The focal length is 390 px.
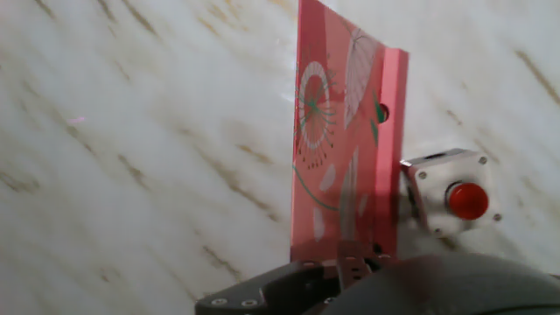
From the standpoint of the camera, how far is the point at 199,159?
1.551 ft

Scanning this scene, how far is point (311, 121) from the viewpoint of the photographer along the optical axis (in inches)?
10.86

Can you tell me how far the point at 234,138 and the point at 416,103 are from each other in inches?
8.26

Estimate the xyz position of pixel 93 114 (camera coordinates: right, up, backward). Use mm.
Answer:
(-231, 54, -477)

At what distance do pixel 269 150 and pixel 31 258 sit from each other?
339 mm

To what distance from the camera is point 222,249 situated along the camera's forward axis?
0.484 metres

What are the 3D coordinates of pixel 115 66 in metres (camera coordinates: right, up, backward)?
(-0.201, 0.109, -0.468)

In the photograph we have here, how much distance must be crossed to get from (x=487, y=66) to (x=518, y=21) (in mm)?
56

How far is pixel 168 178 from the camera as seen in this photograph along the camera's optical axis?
18.87 inches

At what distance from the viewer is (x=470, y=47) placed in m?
0.430

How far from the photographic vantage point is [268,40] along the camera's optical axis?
0.450 metres

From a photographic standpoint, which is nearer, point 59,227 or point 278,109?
point 278,109

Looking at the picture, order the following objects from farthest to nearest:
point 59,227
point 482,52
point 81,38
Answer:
point 59,227, point 81,38, point 482,52

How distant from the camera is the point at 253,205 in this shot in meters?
0.474

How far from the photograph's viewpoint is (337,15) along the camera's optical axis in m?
0.298

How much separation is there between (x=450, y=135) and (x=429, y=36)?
0.111 meters

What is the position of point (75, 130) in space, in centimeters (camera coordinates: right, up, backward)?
(-25.4, 3.4, -48.2)

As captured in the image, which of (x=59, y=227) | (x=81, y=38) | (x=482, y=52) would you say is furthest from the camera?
(x=59, y=227)

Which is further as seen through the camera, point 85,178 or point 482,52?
point 85,178

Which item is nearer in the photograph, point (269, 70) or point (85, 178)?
point (269, 70)

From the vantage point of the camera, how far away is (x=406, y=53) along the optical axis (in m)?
0.421

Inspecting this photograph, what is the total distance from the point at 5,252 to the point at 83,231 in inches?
4.44

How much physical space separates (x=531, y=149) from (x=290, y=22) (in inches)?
11.83
